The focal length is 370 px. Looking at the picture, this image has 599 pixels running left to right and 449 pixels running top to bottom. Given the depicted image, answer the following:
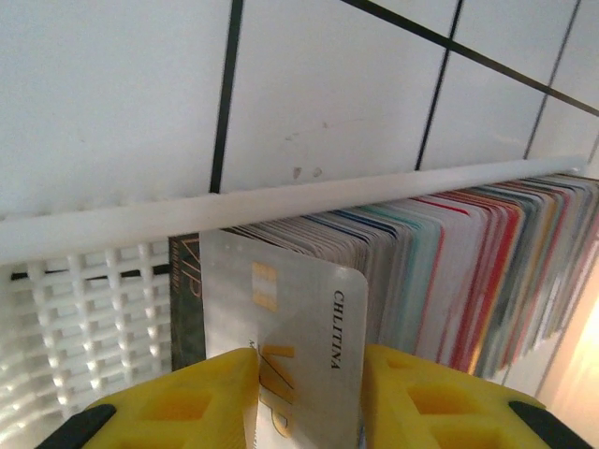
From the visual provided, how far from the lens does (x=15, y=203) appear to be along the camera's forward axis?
0.311ft

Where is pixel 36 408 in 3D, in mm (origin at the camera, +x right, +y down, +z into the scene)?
(-81, 56, 113)

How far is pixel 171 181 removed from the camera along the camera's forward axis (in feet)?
0.377

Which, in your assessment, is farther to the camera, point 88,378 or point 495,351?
point 495,351

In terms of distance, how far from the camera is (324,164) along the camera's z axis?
0.476 feet

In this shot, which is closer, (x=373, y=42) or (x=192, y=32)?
(x=192, y=32)

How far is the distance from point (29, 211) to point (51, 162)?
14 mm

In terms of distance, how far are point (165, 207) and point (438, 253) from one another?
0.076m

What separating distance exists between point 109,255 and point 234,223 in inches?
1.97

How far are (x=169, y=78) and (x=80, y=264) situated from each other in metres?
0.060

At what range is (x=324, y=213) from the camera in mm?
104

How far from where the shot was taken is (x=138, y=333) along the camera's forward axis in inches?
4.84

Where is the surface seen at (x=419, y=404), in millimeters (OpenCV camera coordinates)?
(23, 34, 71)

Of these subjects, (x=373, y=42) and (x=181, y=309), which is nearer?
(x=181, y=309)

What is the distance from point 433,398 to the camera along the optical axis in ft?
0.234

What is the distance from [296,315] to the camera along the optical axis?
8.0cm

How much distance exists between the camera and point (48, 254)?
6.6 centimetres

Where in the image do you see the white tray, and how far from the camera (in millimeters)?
[281,201], 90 millimeters
